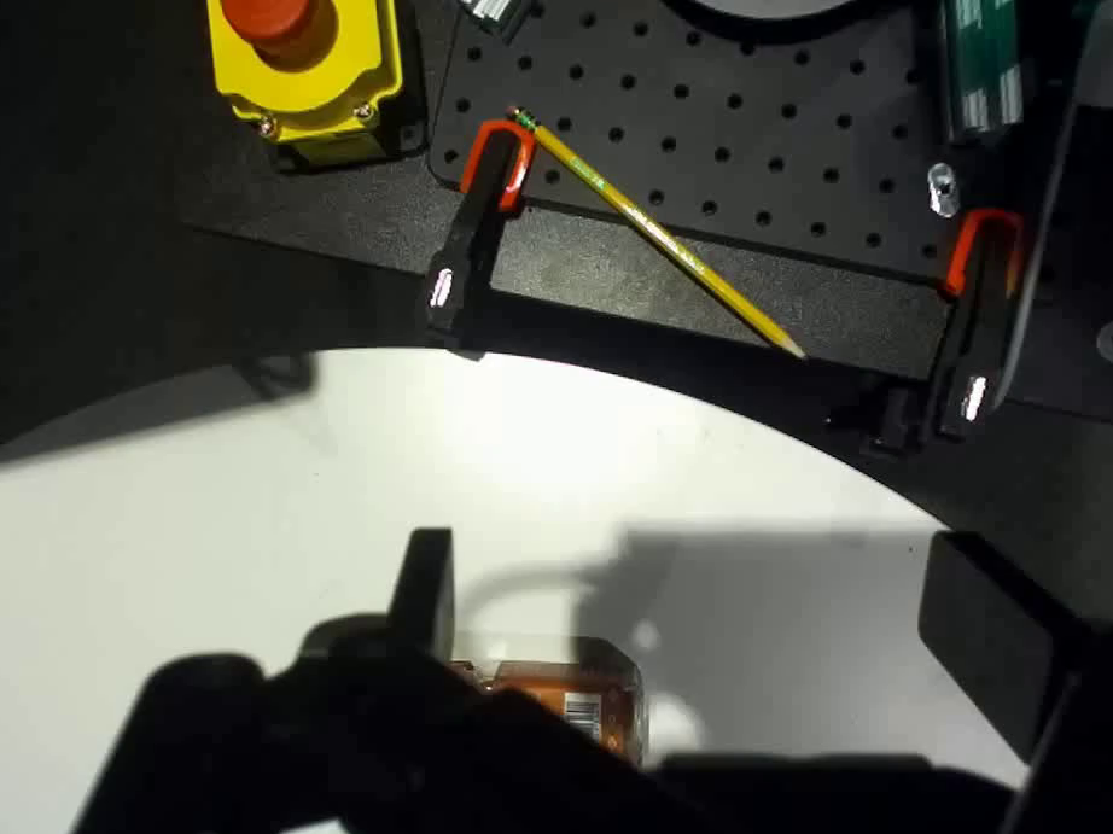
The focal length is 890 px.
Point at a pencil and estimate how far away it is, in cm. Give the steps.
Location: (659, 233)
Edge pixels: (511, 110), (801, 357)
Size in pixels = sqrt((801 - 511)**2 + (357 - 110)**2) = 381 px
Real size ~ 17.6 cm
Depth = focal length * real size / size in pixels = 890 * 17.6 / 381 = 41.1 cm
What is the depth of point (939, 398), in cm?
38.8
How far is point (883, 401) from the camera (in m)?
0.419
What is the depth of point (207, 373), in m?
0.491
